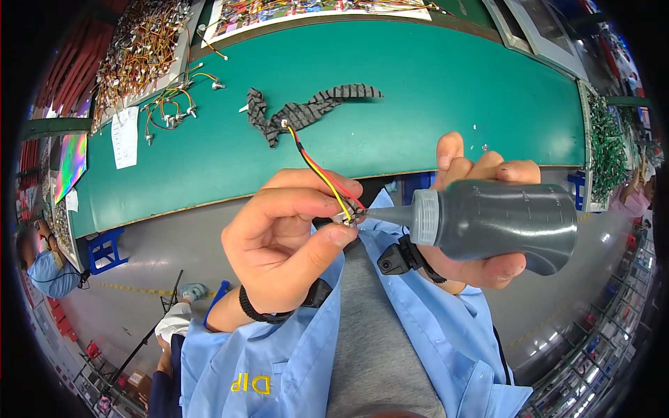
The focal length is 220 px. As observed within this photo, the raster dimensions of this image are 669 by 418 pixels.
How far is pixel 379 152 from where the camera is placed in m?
0.333

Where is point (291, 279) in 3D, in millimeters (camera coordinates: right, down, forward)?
(-32, 39, 128)

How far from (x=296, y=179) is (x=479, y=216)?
0.336 ft

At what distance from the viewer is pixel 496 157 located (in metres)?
0.105

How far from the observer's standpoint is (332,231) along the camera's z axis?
0.123 meters

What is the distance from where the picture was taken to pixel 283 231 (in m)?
0.159

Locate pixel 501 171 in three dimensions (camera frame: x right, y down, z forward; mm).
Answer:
(87, -25, 92)

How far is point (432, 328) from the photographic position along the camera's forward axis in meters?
0.210

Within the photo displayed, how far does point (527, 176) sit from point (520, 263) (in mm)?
54

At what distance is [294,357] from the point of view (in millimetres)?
166

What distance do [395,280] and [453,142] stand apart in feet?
0.623

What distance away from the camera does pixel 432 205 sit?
9.7cm

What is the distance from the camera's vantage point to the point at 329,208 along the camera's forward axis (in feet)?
0.371

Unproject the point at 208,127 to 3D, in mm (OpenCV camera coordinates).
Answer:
(-237, -160, 302)

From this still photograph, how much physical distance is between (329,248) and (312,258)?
0.039ft

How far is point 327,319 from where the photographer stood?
20.3 cm
